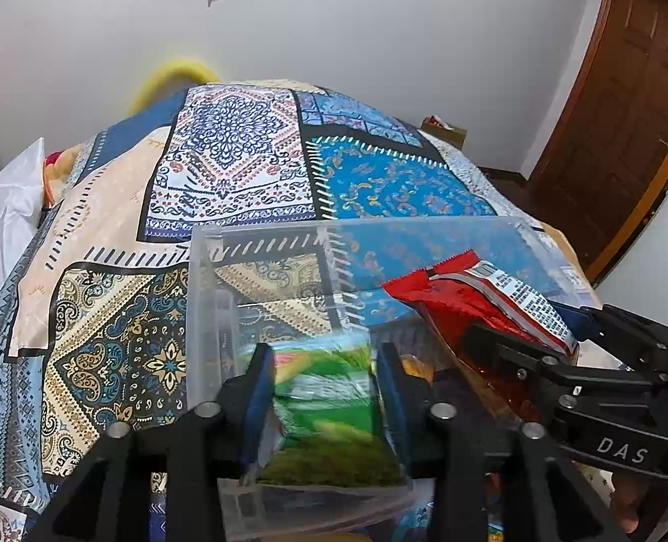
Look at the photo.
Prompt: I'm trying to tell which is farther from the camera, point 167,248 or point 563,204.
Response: point 563,204

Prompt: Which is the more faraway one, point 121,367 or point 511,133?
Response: point 511,133

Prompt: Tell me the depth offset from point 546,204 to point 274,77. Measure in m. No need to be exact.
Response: -0.7

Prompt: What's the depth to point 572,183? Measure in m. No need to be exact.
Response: 1.5

